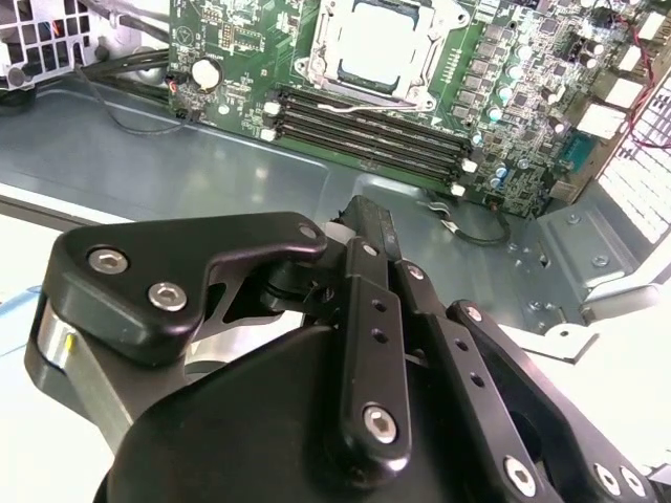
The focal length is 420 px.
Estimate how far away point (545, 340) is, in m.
0.208
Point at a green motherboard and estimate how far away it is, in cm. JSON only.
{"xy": [516, 65], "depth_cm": 27.3}
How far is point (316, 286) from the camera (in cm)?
11.6
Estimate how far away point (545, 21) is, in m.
0.257
